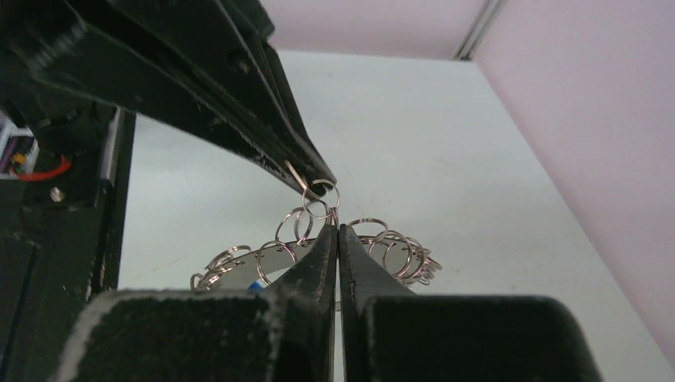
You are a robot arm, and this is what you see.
1. What depth would a depth sensor at the camera report for the spot at x=583, y=165 in meters?
approx. 0.593 meters
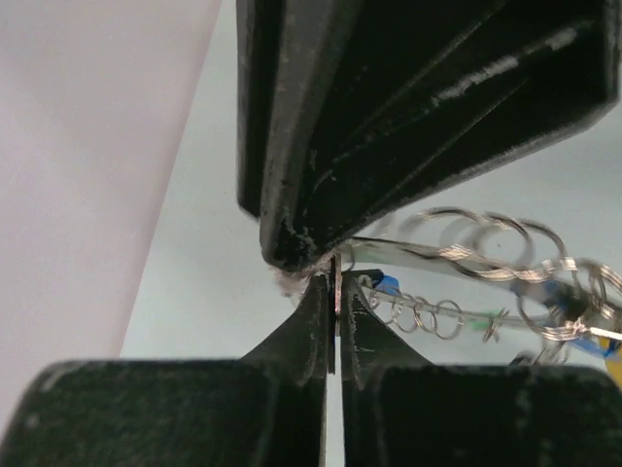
2. What depth would a depth sensor at the camera report for the spot at x=406, y=124 in meters?
approx. 0.076 meters
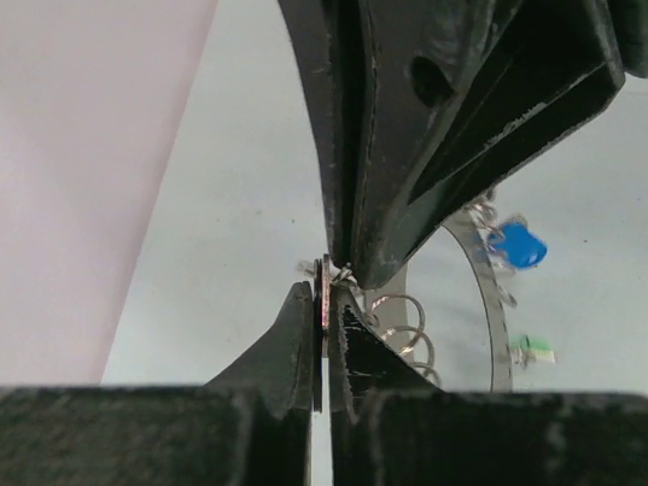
3. What depth would a depth sensor at the camera report for the spot at x=219, y=113 in meters?
approx. 0.629 meters
